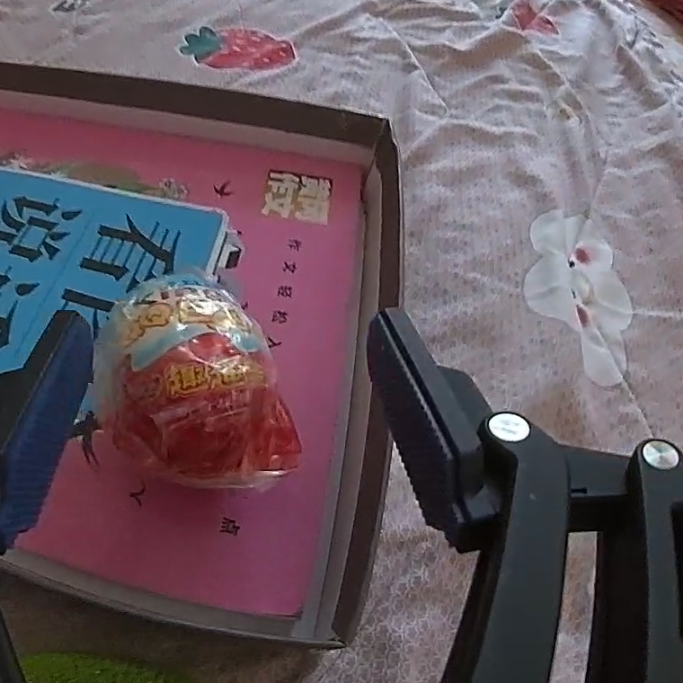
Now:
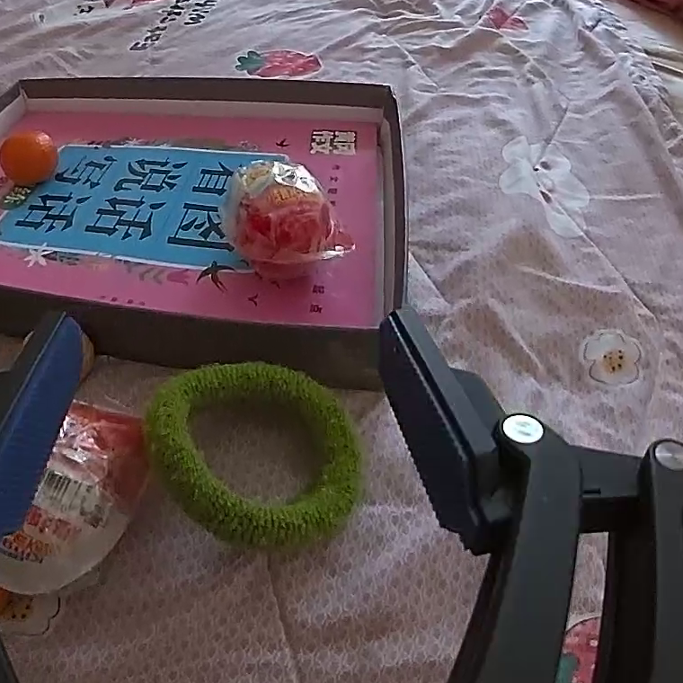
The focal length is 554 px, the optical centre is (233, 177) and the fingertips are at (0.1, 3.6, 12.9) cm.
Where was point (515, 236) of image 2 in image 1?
[541, 400]
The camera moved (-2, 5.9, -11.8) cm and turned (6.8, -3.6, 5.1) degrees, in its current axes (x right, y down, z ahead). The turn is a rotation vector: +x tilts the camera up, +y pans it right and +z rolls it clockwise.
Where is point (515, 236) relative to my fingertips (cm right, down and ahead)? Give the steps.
In image 1: (541, 400)
Lens distortion: too large to triangulate
Estimated depth ≈ 27.3 cm
Right of the camera ≈ 15.4 cm
Down from the camera ≈ 3.2 cm
Offset = (right, down, depth) - fingertips = (15.4, 3.2, 27.3) - (0.1, 3.6, 12.9) = (15.3, -0.4, 14.4) cm
Between the fingers? no
